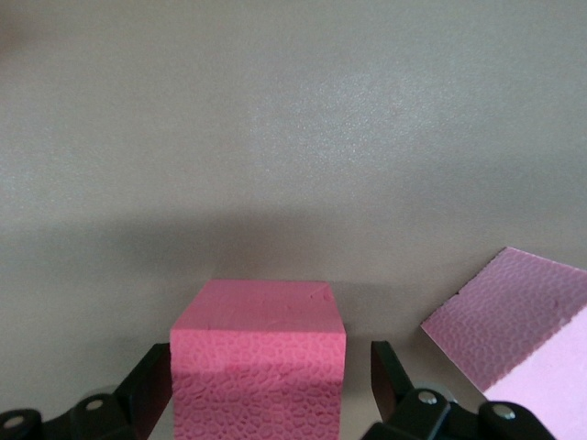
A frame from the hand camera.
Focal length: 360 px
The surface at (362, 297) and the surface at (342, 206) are 5 cm apart.
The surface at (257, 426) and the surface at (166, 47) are 16 cm apart.
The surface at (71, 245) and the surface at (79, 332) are 4 cm apart.
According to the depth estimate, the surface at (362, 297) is 18 cm from the camera.
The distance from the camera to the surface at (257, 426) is 12 cm.
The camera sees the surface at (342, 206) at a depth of 17 cm.
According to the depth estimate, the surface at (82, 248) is 17 cm from the camera.
